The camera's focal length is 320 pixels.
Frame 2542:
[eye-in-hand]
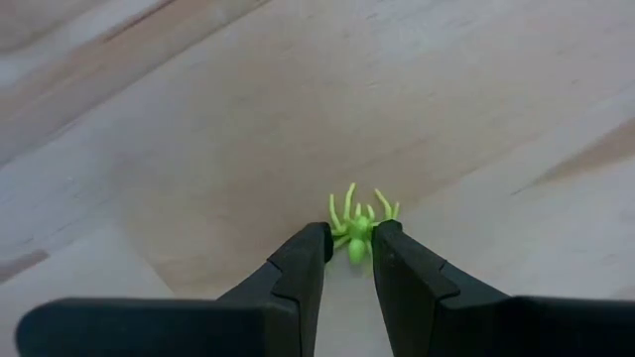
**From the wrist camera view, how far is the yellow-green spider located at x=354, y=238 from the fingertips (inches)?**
0.4 inches

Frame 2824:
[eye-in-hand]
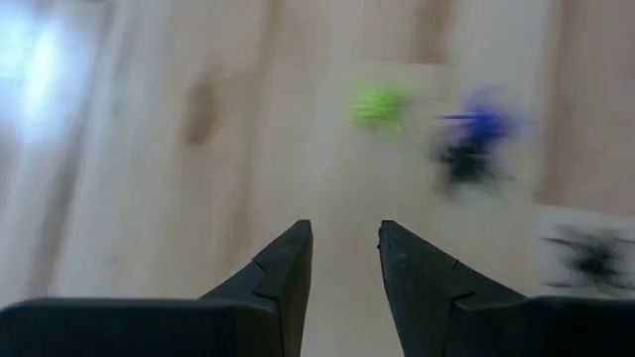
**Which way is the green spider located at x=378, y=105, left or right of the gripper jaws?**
right

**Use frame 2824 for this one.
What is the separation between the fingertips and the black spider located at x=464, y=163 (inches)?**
2.6 inches

